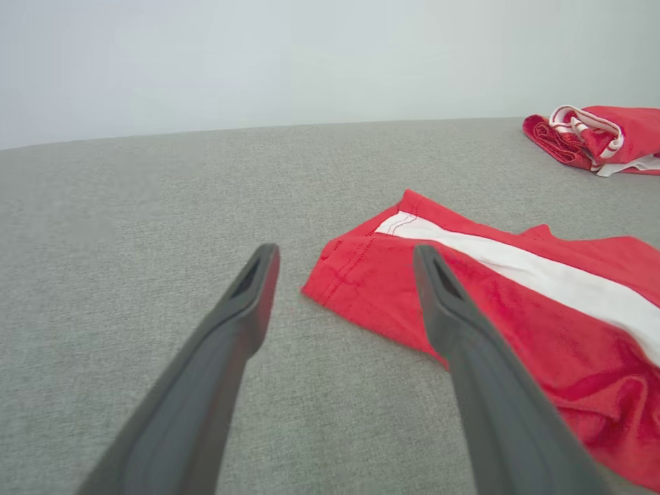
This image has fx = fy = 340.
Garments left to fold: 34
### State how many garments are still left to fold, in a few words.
34 garments

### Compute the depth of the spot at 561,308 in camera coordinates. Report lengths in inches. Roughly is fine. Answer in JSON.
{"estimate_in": 7}

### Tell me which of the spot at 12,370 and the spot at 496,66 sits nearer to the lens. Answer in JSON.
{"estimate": "spot at 12,370"}

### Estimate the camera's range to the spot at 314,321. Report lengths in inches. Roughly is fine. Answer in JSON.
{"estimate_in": 9}

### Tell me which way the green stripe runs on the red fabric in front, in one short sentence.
The stripe on the red fabric isn't green, it's white.

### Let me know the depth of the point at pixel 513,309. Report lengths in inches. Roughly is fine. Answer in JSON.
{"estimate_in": 8}

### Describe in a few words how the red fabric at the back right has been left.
Folded into a bundle

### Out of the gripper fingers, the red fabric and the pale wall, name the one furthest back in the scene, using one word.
Wall

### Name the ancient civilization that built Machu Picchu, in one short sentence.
Machu Picchu was built by the Inca.

